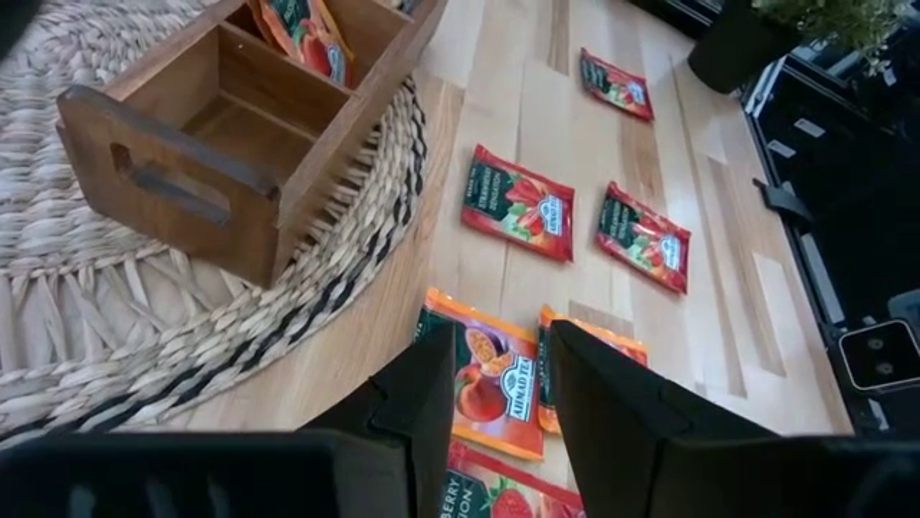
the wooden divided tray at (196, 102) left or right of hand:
left
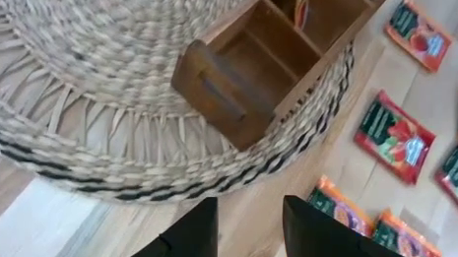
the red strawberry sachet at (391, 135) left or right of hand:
right
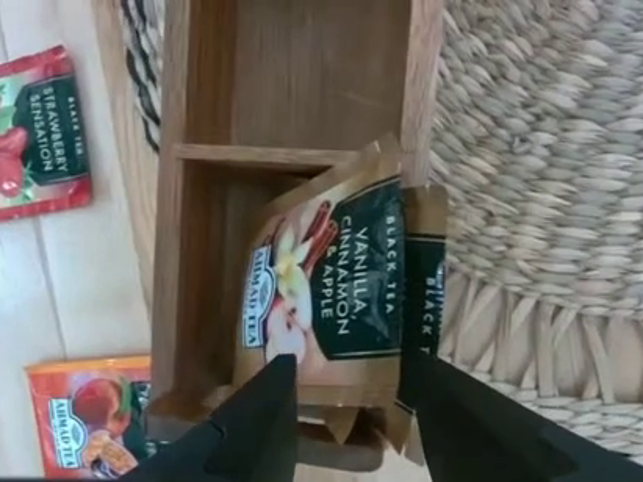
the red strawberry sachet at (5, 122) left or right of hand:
left
